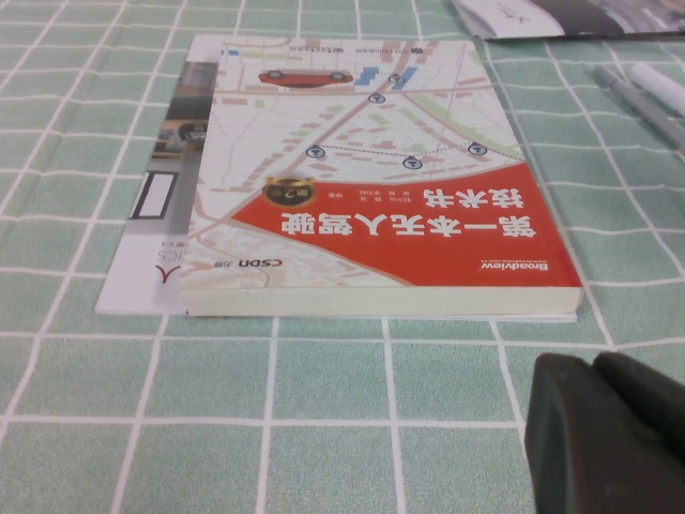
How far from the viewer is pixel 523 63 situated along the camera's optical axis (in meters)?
0.501

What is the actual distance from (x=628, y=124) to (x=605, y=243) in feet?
0.431

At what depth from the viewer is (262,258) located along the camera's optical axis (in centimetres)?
31.3

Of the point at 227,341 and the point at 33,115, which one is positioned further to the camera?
the point at 33,115

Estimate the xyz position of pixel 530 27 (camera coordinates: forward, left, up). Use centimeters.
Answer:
(52.8, -14.9, 19.0)

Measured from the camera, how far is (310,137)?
0.398 meters

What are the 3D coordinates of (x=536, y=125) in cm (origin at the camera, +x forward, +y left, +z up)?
(43.5, -12.7, 9.2)

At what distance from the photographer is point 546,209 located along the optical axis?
341 mm

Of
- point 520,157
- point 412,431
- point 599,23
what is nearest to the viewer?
point 412,431

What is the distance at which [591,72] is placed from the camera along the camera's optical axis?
1.610ft

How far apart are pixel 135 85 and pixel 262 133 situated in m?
0.142

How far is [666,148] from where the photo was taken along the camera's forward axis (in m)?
0.416

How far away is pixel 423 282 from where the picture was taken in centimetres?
29.9

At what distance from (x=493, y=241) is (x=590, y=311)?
0.180 ft

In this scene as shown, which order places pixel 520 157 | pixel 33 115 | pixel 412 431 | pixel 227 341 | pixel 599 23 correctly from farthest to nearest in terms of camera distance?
pixel 599 23 > pixel 33 115 > pixel 520 157 > pixel 227 341 > pixel 412 431

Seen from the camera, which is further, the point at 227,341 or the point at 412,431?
the point at 227,341

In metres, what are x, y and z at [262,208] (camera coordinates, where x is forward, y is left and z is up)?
(0.344, 0.043, 0.029)

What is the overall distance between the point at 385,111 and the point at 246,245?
0.153m

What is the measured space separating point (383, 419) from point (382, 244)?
90 mm

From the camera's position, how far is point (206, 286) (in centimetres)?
30.0

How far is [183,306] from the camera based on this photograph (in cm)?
31.3

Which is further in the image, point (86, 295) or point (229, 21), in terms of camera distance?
point (229, 21)

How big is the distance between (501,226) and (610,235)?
0.222 ft
